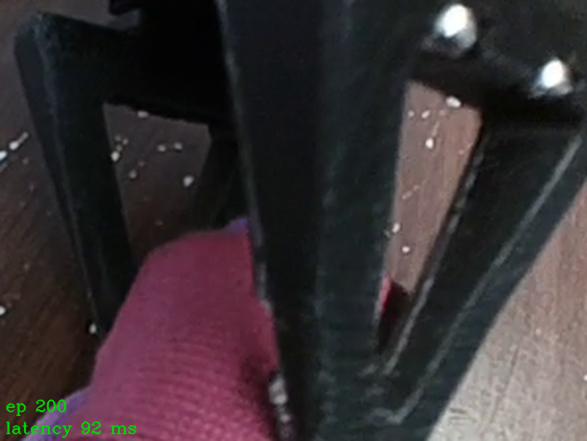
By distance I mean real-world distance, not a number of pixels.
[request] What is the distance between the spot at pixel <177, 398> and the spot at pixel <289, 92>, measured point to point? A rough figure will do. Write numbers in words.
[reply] Forty-seven millimetres
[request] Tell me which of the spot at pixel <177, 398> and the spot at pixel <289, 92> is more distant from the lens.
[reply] The spot at pixel <177, 398>
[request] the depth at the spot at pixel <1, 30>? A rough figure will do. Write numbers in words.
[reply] Two hundred one millimetres
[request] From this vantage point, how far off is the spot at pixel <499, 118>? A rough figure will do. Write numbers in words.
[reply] Eighty-five millimetres
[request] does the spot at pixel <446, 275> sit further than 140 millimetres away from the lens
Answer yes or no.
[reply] No
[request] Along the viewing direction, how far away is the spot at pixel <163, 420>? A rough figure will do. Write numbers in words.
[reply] Eighty-four millimetres
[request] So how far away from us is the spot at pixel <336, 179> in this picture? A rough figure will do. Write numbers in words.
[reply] Sixty-two millimetres
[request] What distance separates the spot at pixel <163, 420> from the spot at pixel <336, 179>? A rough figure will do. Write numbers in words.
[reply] Forty-three millimetres
